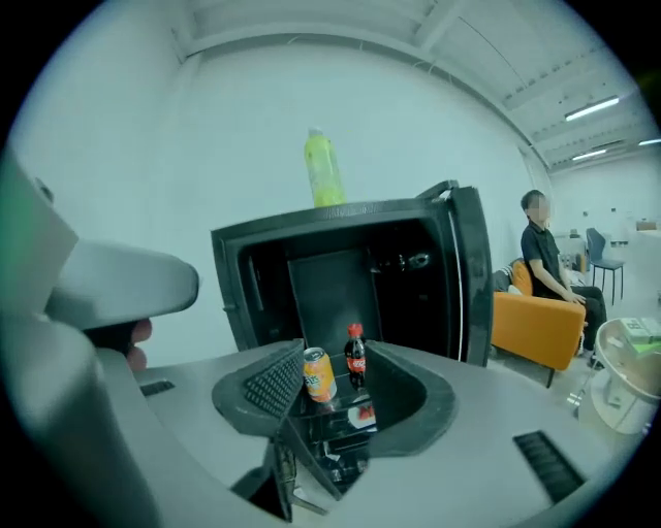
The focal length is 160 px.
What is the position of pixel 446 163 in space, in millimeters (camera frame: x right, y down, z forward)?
(710, -637, 746)

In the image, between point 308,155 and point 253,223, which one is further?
point 308,155

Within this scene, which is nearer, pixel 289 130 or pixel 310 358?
pixel 310 358

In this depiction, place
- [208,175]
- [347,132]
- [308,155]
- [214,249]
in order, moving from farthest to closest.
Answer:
1. [347,132]
2. [208,175]
3. [308,155]
4. [214,249]

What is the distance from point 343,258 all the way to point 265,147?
57.2 centimetres

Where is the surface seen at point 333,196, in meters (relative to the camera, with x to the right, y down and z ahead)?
(0.000, -0.120, 0.259)

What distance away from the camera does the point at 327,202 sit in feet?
0.845

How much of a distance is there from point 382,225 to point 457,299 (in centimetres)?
18.9

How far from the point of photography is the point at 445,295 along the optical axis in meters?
0.239

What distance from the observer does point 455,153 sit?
77.2cm

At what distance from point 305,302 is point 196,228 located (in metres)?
0.522

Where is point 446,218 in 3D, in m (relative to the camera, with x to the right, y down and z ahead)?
(0.192, -0.079, 0.224)

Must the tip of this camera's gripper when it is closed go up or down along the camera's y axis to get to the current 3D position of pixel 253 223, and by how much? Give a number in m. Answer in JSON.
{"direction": "up", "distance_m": 0.108}

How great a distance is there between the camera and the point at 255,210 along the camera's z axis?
0.542 meters

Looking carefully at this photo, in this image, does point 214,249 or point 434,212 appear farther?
point 434,212

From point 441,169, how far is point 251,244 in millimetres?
1075

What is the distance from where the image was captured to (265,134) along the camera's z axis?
1.760ft

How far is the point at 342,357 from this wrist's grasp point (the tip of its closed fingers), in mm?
503

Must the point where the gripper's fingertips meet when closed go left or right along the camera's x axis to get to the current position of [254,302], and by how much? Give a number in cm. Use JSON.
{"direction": "left", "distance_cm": 11.0}

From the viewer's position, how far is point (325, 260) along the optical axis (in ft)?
1.693

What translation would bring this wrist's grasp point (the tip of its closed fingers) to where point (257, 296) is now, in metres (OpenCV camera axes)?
(-0.111, -0.003, 0.121)

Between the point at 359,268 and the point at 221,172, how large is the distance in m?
0.678

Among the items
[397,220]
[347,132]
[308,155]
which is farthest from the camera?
[347,132]

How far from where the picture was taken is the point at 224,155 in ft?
1.653

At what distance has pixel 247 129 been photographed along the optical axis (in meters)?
0.517

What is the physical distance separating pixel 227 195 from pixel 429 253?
692 mm

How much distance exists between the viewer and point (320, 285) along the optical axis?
51.6 cm
